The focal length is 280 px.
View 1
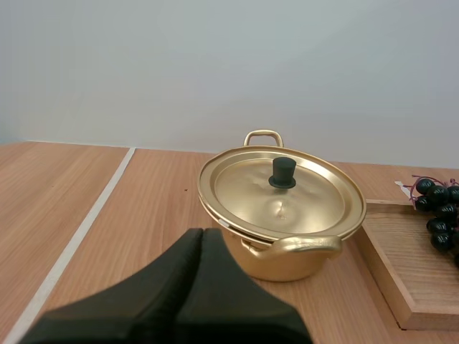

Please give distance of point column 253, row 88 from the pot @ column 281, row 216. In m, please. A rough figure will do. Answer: Around 0.25 m, point to point.
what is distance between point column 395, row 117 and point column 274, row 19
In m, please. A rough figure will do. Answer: Roughly 0.26 m in a straight line.
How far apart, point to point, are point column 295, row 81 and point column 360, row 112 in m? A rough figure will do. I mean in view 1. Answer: Around 0.13 m, point to point.
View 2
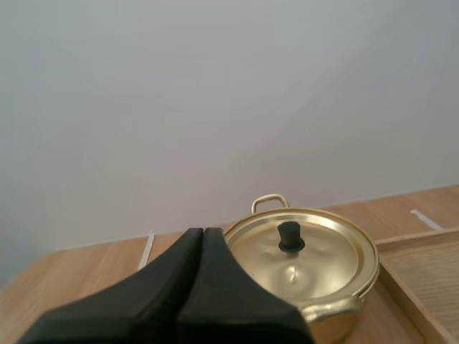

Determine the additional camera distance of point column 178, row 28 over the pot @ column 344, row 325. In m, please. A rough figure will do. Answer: That's about 0.15 m.
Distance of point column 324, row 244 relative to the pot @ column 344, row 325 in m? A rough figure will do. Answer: 0.08 m
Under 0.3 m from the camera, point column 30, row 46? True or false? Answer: False.
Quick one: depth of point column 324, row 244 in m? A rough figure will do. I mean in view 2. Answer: I'd estimate 0.29 m.
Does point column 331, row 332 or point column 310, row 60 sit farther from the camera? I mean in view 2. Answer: Point column 310, row 60, by depth.
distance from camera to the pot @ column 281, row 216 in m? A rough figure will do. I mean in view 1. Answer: Its depth is about 0.25 m.
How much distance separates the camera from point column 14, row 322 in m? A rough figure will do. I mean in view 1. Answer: Around 0.22 m.
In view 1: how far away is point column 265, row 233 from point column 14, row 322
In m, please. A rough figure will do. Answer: It comes to 0.21 m.
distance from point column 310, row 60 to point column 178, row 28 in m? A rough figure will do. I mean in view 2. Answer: Looks like 0.20 m.
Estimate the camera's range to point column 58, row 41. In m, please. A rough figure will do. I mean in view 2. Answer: 0.39 m from the camera.
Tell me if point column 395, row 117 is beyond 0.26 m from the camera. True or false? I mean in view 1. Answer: True.
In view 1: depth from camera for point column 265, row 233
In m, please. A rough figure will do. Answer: 0.22 m.
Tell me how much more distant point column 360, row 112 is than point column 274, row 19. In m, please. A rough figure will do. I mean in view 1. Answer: Just about 0.07 m.
